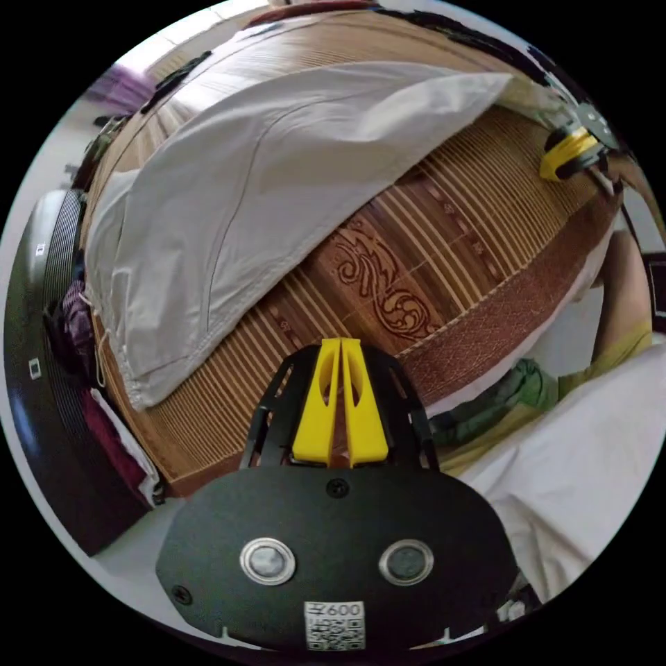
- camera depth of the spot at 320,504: 0.041 m
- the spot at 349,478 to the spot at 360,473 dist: 0.004 m
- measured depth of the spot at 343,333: 0.229 m
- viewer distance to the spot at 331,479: 0.047 m
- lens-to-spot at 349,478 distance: 0.048 m
